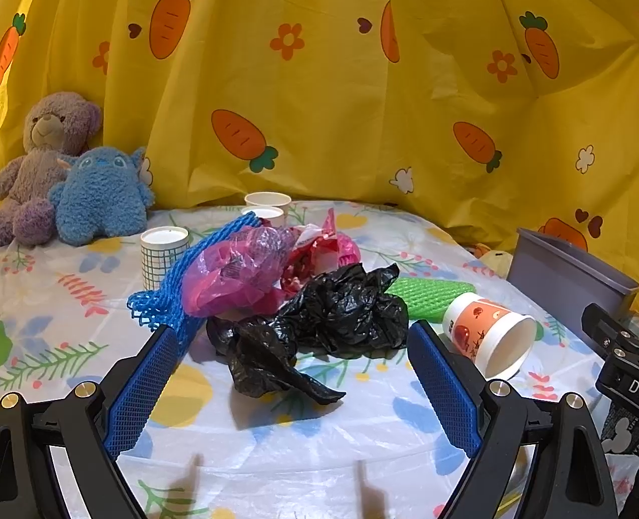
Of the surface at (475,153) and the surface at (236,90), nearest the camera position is the surface at (236,90).
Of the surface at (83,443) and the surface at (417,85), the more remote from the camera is the surface at (417,85).
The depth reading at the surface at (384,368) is 25.4 centimetres.
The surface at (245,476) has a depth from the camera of 14.9 centimetres.
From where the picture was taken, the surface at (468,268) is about 46.2 centimetres away.
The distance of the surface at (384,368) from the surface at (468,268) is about 29.1 centimetres.
